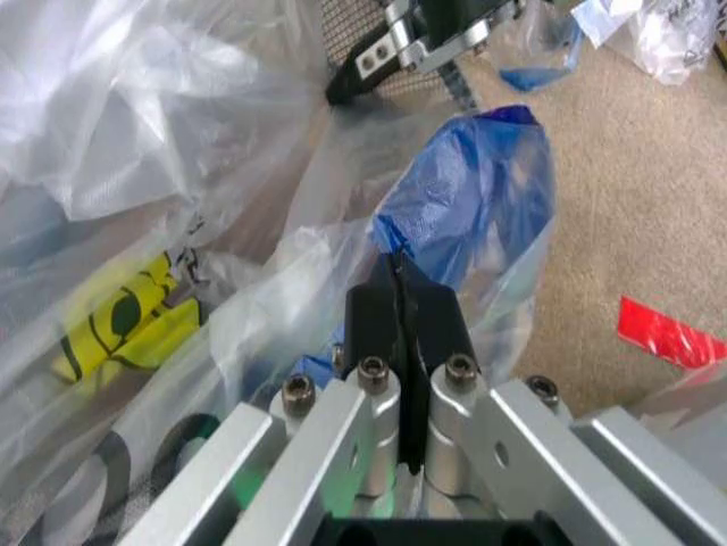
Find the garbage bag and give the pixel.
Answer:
[284,283]

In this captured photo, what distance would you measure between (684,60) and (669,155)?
0.596ft

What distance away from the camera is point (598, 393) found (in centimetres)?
45.7

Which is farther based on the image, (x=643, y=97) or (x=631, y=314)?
(x=643, y=97)

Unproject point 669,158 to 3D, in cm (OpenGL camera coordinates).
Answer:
(50.7, 14.1, -60.1)

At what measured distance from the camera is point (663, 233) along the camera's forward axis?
54.3 centimetres

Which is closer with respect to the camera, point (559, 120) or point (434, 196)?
point (434, 196)

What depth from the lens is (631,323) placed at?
1.602 ft

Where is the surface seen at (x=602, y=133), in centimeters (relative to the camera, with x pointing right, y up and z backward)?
(39.9, 17.2, -60.4)

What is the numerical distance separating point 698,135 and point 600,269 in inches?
12.69

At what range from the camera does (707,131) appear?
24.99 inches

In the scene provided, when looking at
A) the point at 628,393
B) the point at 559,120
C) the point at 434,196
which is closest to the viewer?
the point at 434,196

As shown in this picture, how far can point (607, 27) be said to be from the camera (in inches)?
19.90

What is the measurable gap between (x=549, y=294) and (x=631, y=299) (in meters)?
0.12

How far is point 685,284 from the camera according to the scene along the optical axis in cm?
51.8

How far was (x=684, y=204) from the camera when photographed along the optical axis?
1.869 ft

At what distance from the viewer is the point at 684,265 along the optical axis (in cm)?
52.9

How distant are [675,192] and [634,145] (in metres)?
0.08
